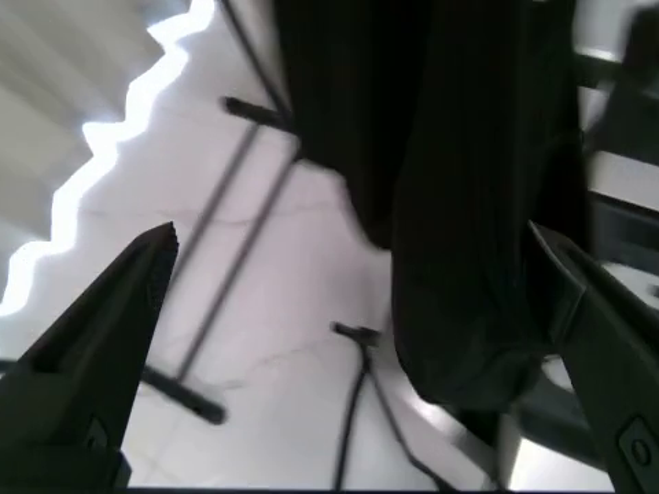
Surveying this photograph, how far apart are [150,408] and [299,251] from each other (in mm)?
504

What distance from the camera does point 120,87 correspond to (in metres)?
1.217

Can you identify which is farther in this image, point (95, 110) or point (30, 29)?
point (95, 110)

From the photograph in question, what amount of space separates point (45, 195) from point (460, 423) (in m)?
1.174

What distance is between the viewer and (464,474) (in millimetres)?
658

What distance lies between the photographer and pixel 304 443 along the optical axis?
3.073 feet

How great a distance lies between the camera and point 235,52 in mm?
1303

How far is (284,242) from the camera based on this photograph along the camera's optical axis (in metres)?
1.098

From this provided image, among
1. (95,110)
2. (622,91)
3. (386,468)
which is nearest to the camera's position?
(622,91)

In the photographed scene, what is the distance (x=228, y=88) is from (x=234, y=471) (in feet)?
3.263

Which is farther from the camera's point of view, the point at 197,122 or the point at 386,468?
the point at 197,122

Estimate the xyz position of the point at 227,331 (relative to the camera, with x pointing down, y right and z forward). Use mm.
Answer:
(199, -242, 1048)

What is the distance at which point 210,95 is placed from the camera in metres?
1.276

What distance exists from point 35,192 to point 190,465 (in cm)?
80.7

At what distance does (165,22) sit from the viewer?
4.026 feet

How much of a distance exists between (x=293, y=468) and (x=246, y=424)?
0.445 ft

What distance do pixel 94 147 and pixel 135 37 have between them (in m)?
0.325

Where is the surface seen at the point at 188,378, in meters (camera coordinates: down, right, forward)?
(0.305, -0.328, 1.026)

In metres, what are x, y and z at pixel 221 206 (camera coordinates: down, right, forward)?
(-0.106, -0.282, 1.162)

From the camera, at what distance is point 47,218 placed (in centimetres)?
120.1

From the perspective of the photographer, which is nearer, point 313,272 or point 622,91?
point 622,91

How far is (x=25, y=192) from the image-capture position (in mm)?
1125

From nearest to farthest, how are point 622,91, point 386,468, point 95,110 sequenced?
point 622,91, point 386,468, point 95,110
